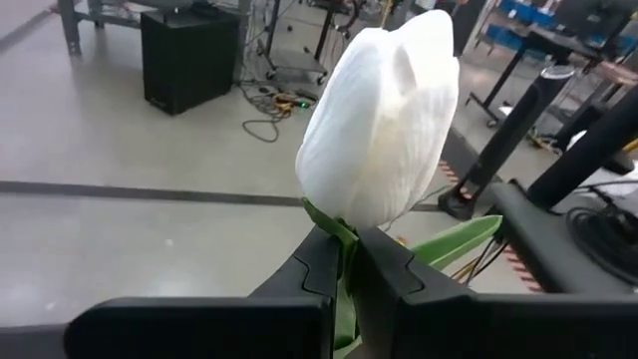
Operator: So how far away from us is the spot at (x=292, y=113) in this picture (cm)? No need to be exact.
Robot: 258
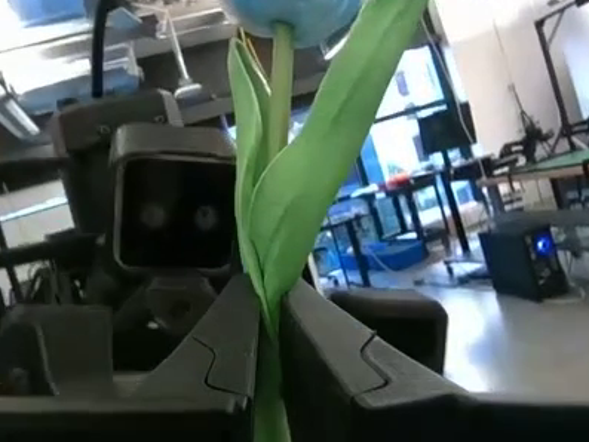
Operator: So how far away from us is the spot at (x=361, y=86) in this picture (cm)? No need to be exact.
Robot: 10
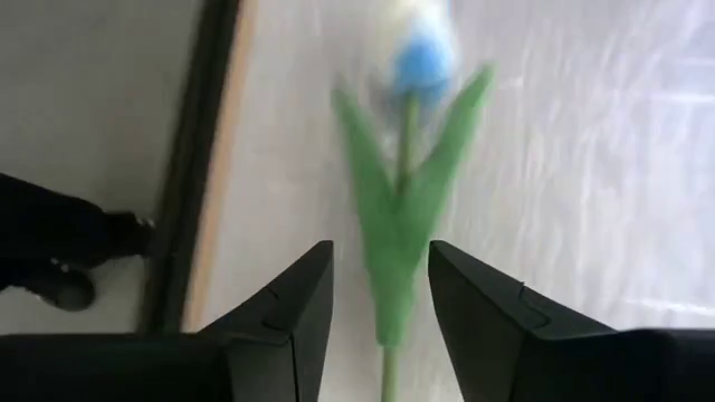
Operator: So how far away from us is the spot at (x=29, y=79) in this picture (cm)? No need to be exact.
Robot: 103
